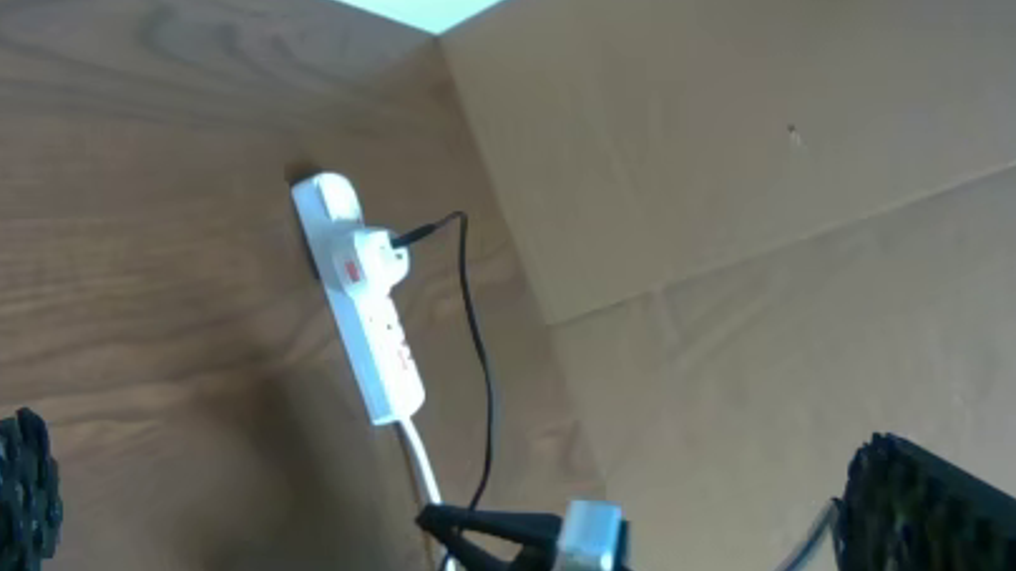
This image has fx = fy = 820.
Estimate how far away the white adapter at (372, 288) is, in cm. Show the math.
True span ≈ 20.4 cm
Endpoints: (331, 175), (417, 411)
Apparent span = √((417 - 331)² + (411 - 175)²) = 251 px
Distance from the camera = focal length × true span / apparent span = 820 × 20.4 / 251 = 66.6 cm
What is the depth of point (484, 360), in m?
0.854
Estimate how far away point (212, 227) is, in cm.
56.6
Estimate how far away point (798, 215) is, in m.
0.887
